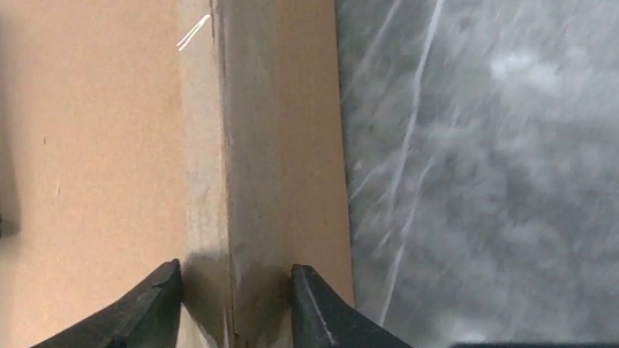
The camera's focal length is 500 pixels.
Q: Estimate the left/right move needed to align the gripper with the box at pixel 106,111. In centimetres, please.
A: 5.2 to the left
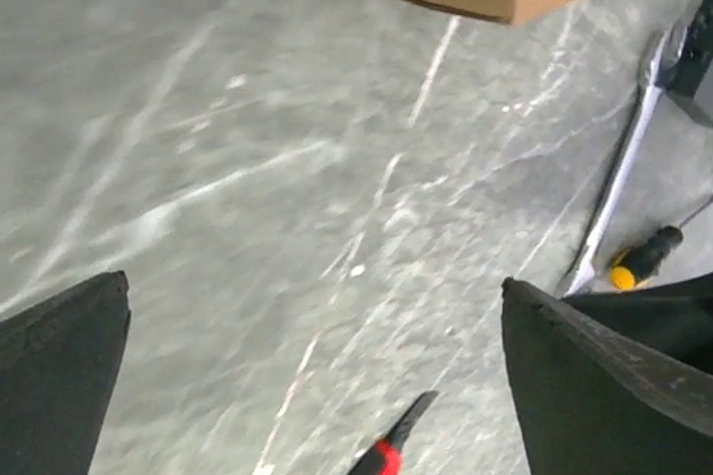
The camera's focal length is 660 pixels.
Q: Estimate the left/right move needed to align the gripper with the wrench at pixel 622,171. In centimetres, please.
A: 20.9 to the right
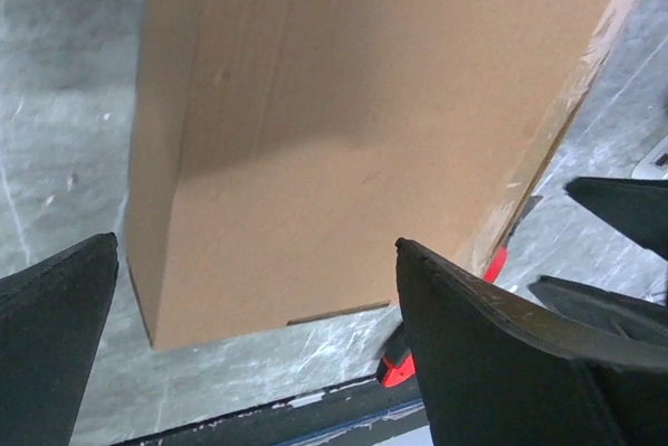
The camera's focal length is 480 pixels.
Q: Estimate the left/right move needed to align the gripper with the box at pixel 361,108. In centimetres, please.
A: 3.6 to the right
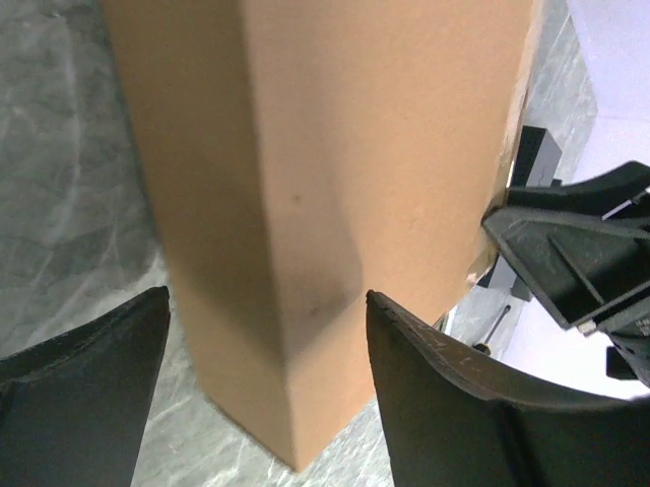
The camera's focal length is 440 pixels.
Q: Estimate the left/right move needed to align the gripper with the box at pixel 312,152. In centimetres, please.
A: 1.3 to the right
